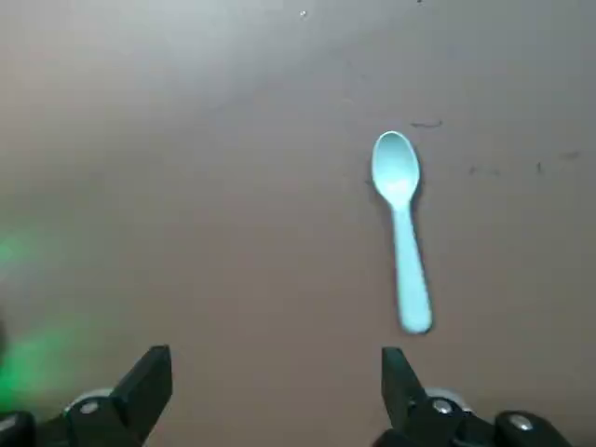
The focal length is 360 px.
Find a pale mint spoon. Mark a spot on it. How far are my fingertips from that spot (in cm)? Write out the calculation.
Where the fingertips would meet: pixel (279, 351), depth: about 15.6 cm
Pale mint spoon: pixel (396, 168), depth: about 26.4 cm
Ahead = object depth - fingertip depth = 26.4 - 15.6 = 10.8 cm
Right of the fingertips: about 8.0 cm
Down from the fingertips: about -9.6 cm
Total distance = sqrt(ahead^2 + right^2 + down^2) = sqrt(10.8^2 + 8.0^2 + (-9.6)^2) = 16.5 cm
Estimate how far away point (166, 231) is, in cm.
33.9
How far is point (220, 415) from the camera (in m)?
0.352
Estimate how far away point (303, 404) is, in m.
0.322
